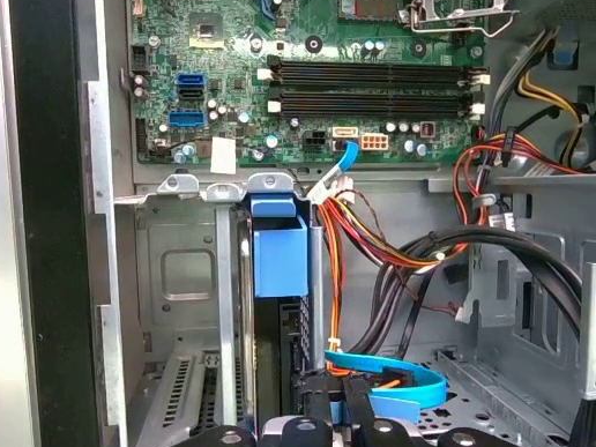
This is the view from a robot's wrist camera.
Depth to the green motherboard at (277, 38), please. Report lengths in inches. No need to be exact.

Around 12 in.

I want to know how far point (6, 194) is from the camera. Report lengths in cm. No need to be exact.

Around 31 cm.

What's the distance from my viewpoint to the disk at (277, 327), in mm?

Around 185 mm.

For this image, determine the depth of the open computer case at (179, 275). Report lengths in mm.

Around 328 mm.

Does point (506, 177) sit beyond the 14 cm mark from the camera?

Yes.

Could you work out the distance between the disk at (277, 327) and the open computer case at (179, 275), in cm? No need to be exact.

Around 16 cm.

